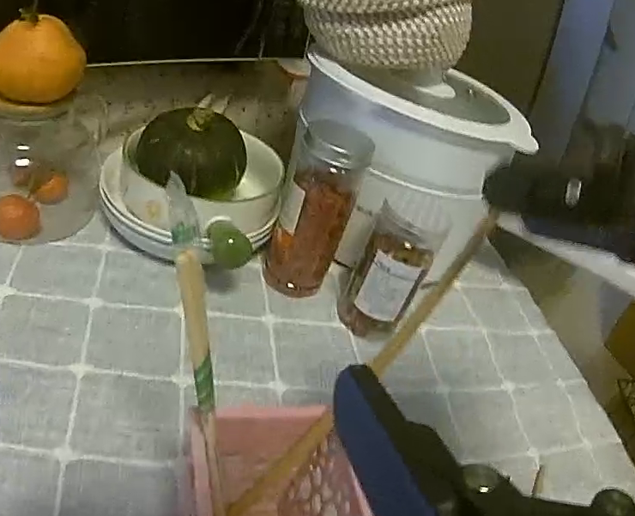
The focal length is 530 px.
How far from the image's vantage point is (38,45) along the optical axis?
331 millimetres

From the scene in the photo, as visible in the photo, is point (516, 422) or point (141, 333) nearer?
point (141, 333)

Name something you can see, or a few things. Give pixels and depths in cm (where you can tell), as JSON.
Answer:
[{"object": "pink perforated holder", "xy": [275, 504], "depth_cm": 29.7}, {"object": "grey checked tablecloth", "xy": [100, 315], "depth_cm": 37.6}, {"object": "green squash", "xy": [194, 178]}, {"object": "green band", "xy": [203, 380]}, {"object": "white pot", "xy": [426, 126], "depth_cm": 41.3}, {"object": "bare wooden chopstick", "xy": [408, 332]}]

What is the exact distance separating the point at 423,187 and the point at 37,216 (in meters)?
0.338

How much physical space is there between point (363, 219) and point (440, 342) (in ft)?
0.438

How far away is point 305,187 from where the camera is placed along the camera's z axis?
41.4cm

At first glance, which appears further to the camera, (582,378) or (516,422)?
(582,378)

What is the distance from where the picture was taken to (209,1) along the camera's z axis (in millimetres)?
517

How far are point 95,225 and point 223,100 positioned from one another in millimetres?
271

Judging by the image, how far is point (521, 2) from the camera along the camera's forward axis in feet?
1.972

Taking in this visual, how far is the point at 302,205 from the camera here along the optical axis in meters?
0.421

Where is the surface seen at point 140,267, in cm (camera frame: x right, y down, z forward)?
(-15.1, 0.8, 43.5)

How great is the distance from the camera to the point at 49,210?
42.7cm

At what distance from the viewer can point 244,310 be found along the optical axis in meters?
0.435

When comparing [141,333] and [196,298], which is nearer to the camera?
[196,298]

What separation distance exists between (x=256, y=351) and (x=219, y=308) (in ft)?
0.169

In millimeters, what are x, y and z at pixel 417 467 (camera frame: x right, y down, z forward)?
(19, 35, 85)

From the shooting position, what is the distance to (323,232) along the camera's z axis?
434 millimetres
